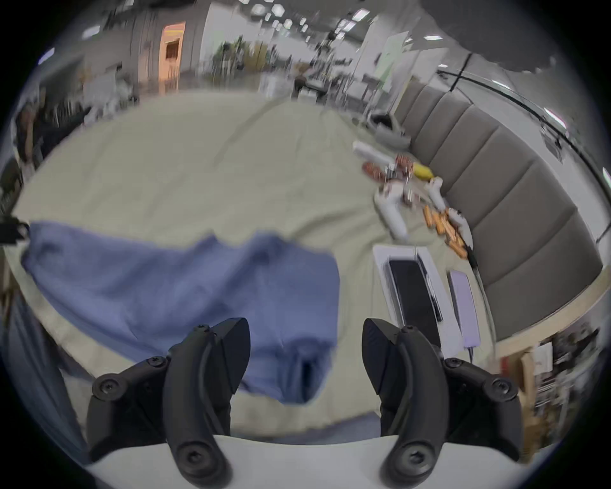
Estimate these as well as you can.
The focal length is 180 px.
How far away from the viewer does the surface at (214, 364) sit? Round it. 6 centimetres
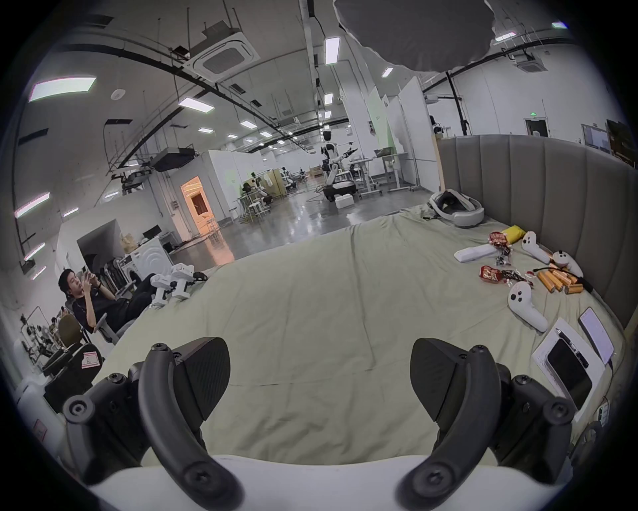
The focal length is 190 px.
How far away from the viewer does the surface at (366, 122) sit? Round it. 456 centimetres
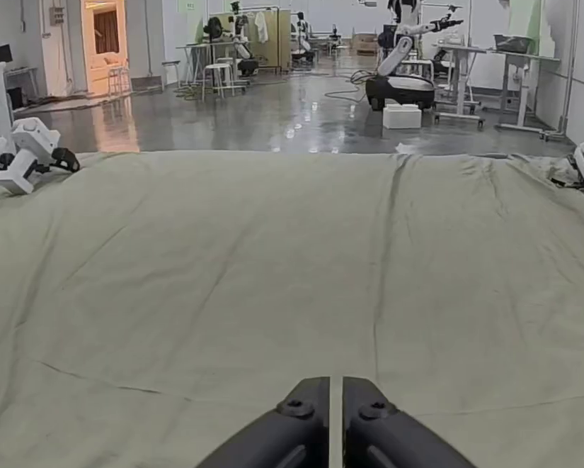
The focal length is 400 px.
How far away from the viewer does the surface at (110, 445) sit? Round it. 29 centimetres
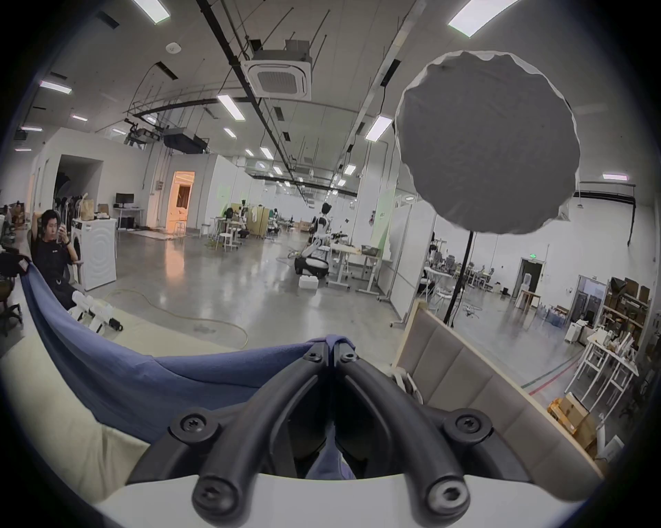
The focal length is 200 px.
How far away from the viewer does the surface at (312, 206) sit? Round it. 682 centimetres
